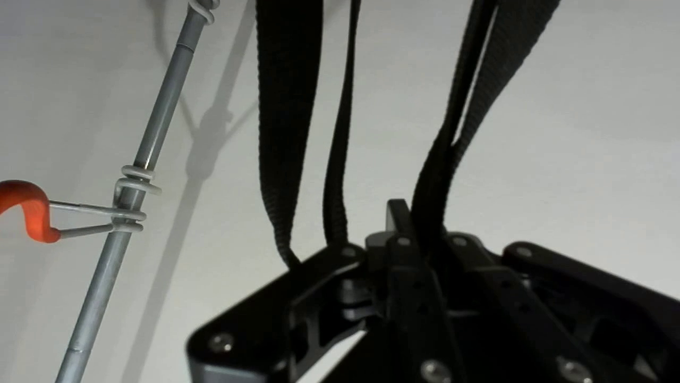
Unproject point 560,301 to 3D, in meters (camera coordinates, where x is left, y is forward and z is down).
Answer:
(-0.064, 0.114, 0.032)

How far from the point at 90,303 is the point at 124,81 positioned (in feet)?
1.611

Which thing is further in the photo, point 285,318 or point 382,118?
point 382,118

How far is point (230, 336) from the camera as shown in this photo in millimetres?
87

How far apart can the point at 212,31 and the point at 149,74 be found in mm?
157

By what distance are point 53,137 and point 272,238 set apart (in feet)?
1.750

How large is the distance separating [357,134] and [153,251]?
0.413 m

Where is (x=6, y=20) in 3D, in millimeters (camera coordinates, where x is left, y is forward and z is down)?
(800, 930, -410)

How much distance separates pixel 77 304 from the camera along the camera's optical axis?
68.8cm

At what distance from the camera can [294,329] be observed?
0.098 metres

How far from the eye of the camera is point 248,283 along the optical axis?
641 millimetres

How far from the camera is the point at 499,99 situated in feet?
2.132

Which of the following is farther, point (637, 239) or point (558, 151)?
point (558, 151)

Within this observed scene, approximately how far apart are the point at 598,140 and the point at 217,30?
2.389 ft

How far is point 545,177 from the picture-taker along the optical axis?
1.967 ft

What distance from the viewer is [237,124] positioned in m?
0.730

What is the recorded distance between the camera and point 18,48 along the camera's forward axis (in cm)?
89.6

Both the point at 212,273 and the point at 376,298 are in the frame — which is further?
the point at 212,273

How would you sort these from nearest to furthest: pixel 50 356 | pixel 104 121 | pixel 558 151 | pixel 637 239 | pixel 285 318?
1. pixel 285 318
2. pixel 637 239
3. pixel 558 151
4. pixel 50 356
5. pixel 104 121

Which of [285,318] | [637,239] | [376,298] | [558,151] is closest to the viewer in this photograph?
[285,318]

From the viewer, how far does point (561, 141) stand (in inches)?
24.04

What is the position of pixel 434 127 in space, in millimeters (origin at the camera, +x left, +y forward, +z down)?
(-156, 658, -109)

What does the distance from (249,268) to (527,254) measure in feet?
1.889
